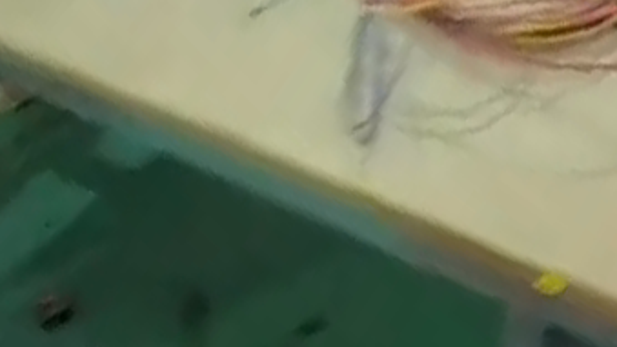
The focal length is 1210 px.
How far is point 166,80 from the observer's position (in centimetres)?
101.1

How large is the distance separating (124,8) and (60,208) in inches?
27.10

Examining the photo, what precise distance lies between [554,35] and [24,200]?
1.071 metres

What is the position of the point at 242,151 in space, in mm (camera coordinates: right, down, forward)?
(-35, -12, 662)

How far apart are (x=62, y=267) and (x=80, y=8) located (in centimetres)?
75.1

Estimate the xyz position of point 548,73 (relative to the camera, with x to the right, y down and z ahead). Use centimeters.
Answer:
(13.4, -5.6, 66.8)

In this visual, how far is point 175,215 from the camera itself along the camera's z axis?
1587 mm

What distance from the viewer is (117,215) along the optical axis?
1632 mm

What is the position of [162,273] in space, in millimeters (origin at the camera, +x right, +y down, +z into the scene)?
(-187, 129, 1593)

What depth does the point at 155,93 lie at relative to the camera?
1018 millimetres

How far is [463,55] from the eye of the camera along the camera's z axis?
2.251ft

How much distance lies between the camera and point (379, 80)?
0.700 metres

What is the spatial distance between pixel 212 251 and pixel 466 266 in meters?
0.976

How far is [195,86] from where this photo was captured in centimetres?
101.1

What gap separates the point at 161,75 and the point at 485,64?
40.1 centimetres

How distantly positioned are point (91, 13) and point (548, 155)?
1.576ft

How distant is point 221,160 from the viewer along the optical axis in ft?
2.252

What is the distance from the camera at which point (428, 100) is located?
2.190 feet
